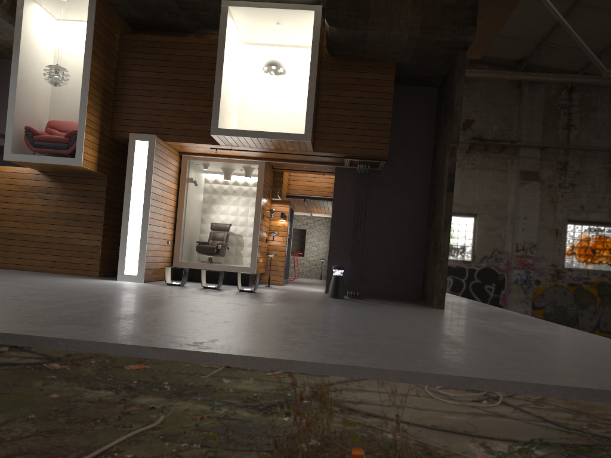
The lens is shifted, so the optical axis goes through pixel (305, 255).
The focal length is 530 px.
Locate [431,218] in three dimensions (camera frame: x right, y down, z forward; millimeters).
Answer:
(2848, -836, 11982)

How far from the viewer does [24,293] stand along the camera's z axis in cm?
710

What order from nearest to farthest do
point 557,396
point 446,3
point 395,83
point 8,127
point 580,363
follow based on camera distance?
point 557,396
point 580,363
point 446,3
point 8,127
point 395,83

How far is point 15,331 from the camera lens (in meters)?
4.21

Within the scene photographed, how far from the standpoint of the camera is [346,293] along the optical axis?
495 inches

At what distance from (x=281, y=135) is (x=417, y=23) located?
127 inches

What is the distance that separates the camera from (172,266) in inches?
427

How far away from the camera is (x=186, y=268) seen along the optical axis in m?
10.9

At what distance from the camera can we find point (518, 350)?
217 inches

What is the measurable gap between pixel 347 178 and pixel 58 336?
9276 mm

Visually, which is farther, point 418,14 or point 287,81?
point 287,81

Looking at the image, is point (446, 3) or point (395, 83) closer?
point (446, 3)

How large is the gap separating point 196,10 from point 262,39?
1.62 m

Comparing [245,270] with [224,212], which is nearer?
[245,270]

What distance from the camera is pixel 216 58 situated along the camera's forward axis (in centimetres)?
1140

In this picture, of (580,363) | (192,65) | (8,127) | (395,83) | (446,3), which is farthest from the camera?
(395,83)

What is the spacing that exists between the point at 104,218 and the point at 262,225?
3.71 m

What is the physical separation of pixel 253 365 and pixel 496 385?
1800mm

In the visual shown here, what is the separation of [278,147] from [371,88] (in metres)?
2.34

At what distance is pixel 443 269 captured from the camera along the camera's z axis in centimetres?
1047

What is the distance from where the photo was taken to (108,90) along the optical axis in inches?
443

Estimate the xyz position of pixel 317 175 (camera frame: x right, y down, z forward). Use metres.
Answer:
(0.36, -2.38, 15.64)

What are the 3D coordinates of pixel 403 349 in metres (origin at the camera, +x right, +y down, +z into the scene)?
(0.91, 0.88, 4.91)
